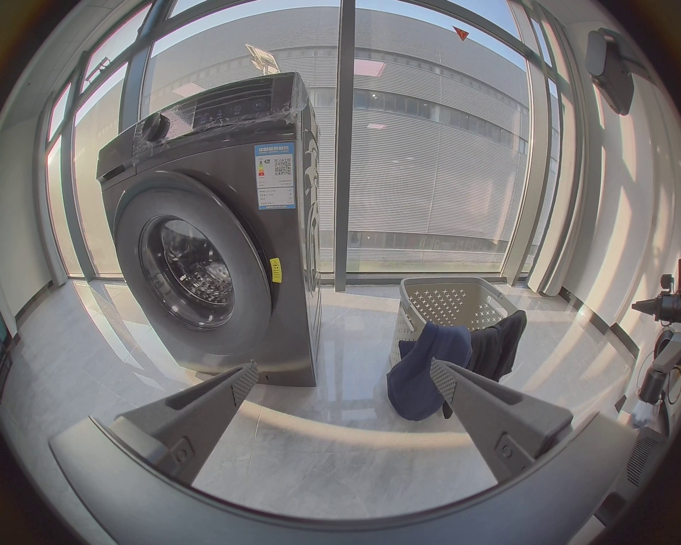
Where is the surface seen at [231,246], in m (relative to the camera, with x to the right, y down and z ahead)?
(-0.191, -0.046, 0.297)

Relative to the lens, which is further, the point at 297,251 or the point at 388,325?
the point at 388,325

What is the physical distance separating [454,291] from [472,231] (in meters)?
0.850

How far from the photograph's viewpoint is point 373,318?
0.934m

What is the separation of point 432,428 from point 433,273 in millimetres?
1068

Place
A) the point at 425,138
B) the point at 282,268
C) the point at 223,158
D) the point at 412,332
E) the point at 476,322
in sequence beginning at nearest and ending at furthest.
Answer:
1. the point at 223,158
2. the point at 282,268
3. the point at 412,332
4. the point at 476,322
5. the point at 425,138

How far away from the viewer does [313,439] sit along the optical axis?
43.4 centimetres

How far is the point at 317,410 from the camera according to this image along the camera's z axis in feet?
1.703

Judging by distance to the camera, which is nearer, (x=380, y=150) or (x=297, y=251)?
(x=297, y=251)

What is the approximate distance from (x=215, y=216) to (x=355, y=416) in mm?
660

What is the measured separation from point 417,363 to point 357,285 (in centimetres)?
82.2

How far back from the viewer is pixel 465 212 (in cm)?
110.5

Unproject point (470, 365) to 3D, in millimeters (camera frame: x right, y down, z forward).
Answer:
(347, 248, 397)

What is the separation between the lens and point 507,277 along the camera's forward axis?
127.2 centimetres

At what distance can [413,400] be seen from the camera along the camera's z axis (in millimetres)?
443

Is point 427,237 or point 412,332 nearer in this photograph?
point 412,332

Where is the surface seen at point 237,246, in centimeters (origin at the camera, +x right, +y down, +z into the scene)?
(-17.5, -4.6, 29.2)

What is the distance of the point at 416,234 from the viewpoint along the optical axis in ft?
3.841

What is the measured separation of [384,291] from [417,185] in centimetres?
69.8

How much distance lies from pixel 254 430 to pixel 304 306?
0.461 meters

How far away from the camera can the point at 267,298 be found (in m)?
0.334

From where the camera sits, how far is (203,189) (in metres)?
0.247

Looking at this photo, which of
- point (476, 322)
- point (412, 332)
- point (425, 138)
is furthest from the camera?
point (425, 138)
